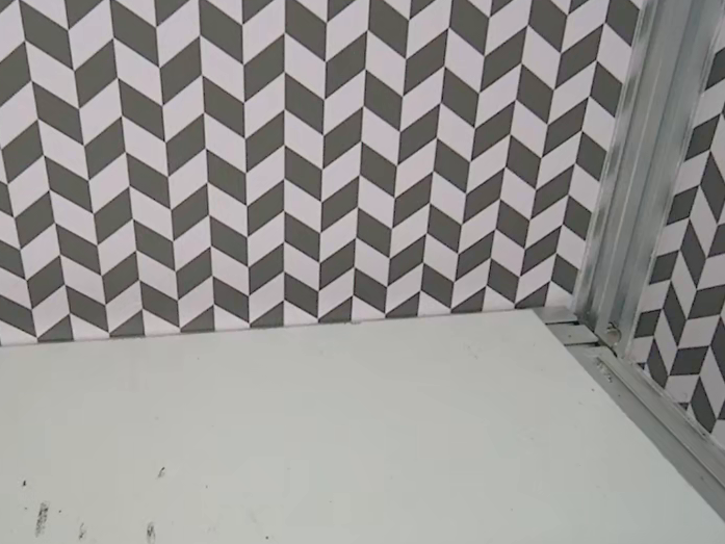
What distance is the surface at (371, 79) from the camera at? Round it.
The distance between the lens and the surface at (371, 79) is 46 cm.
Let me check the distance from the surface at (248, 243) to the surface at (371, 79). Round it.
The Euclidean distance from the surface at (248, 243) to the surface at (371, 79) measures 12 cm.
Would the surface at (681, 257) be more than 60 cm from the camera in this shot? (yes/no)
No
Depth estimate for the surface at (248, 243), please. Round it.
Relative to the camera, the surface at (248, 243) sits at a depth of 47 cm.
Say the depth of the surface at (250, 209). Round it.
The camera is separated from the surface at (250, 209) by 46 cm.
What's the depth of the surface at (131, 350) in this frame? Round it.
The distance from the camera to the surface at (131, 350) is 42 cm.
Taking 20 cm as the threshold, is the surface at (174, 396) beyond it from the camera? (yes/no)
Yes
